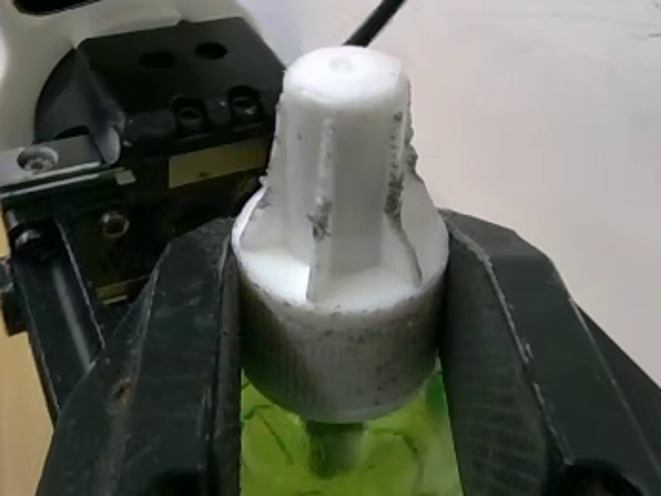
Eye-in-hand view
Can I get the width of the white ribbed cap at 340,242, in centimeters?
2.5 cm
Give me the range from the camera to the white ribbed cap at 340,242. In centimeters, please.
8.1 cm
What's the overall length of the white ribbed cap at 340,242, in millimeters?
44 mm
